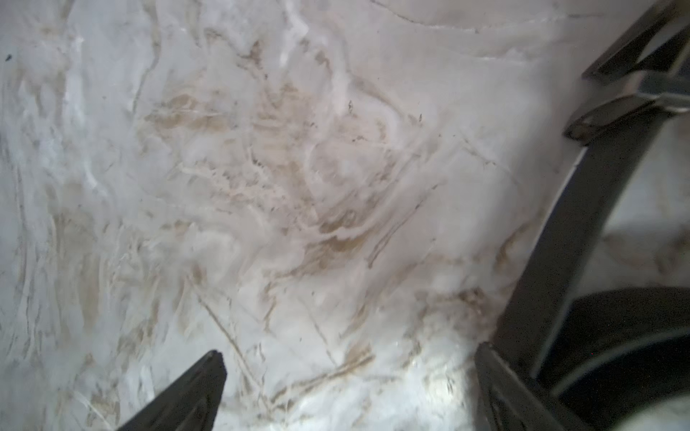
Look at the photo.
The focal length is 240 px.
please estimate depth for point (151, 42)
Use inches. 6.4 inches
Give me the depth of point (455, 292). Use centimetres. 11.4 centimetres
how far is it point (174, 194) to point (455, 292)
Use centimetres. 18.0 centimetres
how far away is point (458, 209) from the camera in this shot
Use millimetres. 112 millimetres
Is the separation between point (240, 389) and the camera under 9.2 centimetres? No
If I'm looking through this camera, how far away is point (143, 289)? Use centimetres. 17.7 centimetres
